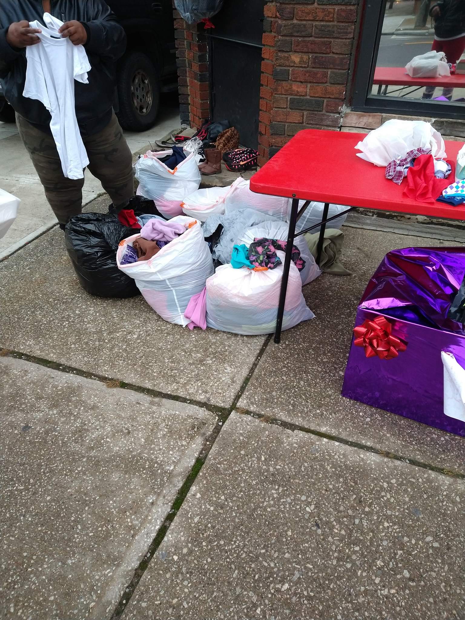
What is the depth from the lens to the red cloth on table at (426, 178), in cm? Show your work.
Opposite edges: (427, 154), (427, 203)
True size across the view ≈ 19.9 cm
Apparent size = 203 - 154 = 49 px
Focal length ≈ 430 px
Depth = focal length * true size / apparent size = 430 * 19.9 / 49 = 174.6 cm
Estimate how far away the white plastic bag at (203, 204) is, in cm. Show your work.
Opposite edges: (183, 211), (230, 186)
True size across the view ≈ 40.1 cm
Apparent size = sqrt((230 - 183)^2 + (211 - 186)^2) = 53 px
Depth = focal length * true size / apparent size = 430 * 40.1 / 53 = 325.3 cm
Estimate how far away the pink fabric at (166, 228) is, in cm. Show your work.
Opposite edges: (141, 228), (182, 233)
True size across the view ≈ 25.1 cm
Apparent size = sqrt((182 - 141)^2 + (233 - 228)^2) = 41 px
Depth = focal length * true size / apparent size = 430 * 25.1 / 41 = 263.2 cm
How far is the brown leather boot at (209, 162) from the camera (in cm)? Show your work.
Opposite edges: (210, 148), (210, 175)
True size across the view ≈ 25.6 cm
Apparent size = 175 - 148 = 27 px
Depth = focal length * true size / apparent size = 430 * 25.6 / 27 = 407.7 cm
